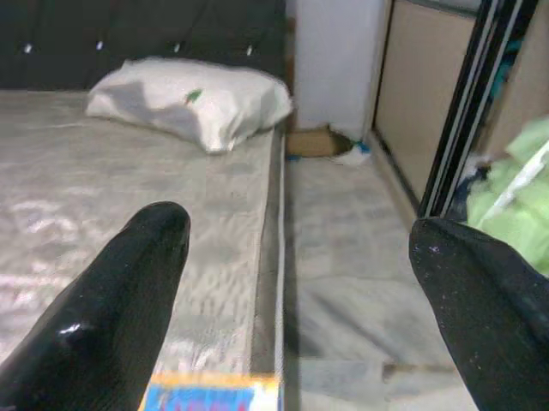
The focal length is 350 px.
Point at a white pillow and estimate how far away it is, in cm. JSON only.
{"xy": [194, 104], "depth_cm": 93.9}
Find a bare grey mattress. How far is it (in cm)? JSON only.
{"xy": [104, 223], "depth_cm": 68.0}
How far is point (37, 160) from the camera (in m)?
0.896
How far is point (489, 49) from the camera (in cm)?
87.9
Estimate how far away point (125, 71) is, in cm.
110.2
